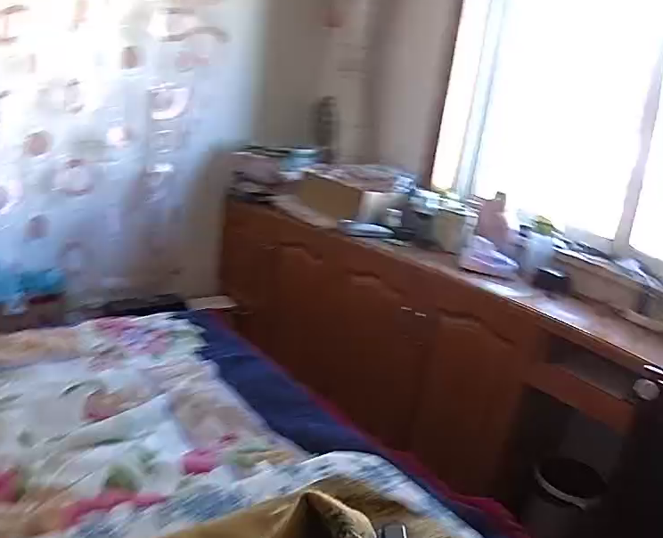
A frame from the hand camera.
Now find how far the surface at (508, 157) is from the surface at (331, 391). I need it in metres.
1.020
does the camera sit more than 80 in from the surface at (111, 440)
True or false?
False.
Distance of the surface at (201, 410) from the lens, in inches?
39.9
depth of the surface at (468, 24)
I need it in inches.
72.1
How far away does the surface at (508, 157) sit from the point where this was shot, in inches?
72.7
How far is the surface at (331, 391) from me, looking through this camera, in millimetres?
1812
